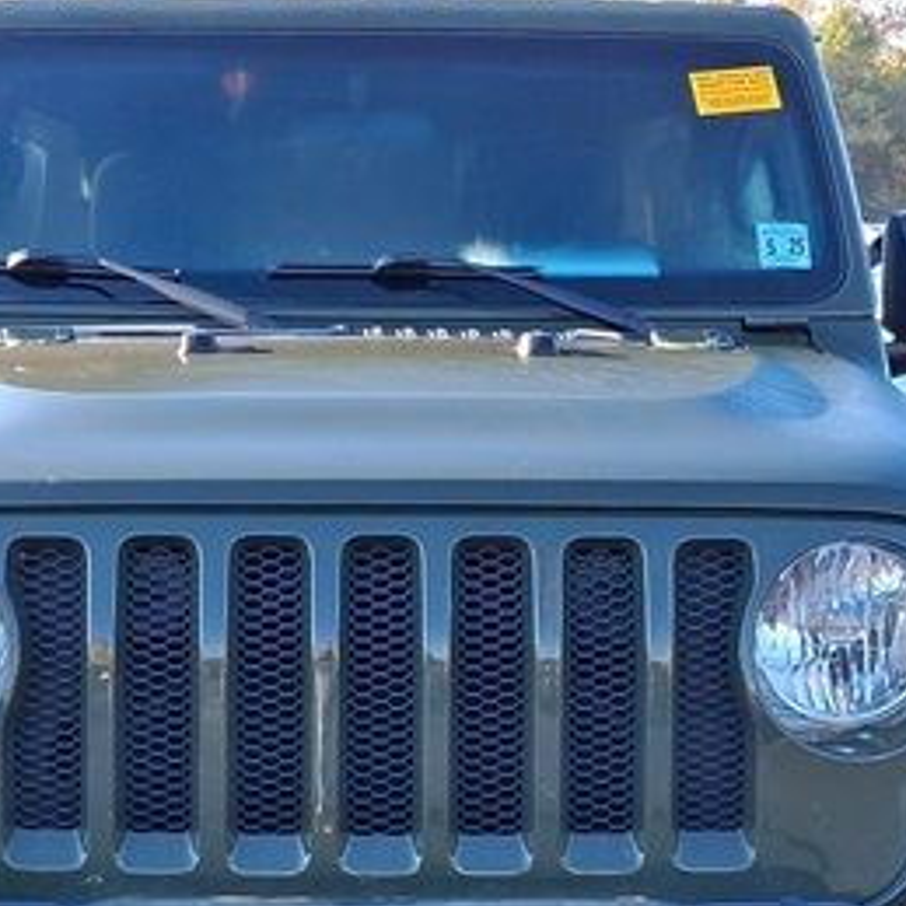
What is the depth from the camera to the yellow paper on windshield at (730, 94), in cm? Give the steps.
Edge pixels: (690, 96), (780, 88)
Actual size parallel to the image plane ≈ 15.5 cm
Size in pixels = √((780 - 690)² + (96 - 88)²) = 90 px
Focal length ≈ 2450 px
Depth = focal length × actual size / size in pixels = 2450 × 15.5 / 90 = 421.9 cm
